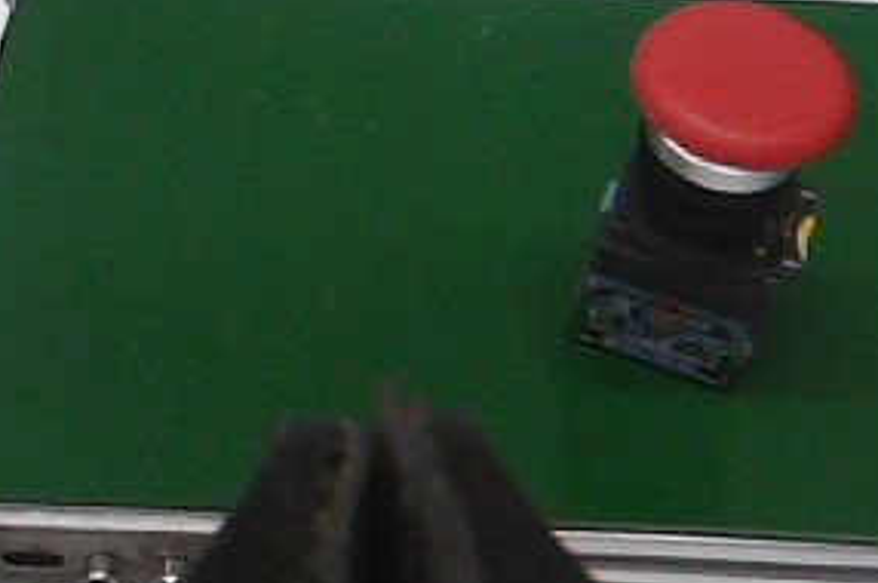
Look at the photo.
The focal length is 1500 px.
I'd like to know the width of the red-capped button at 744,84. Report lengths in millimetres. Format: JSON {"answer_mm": 38}
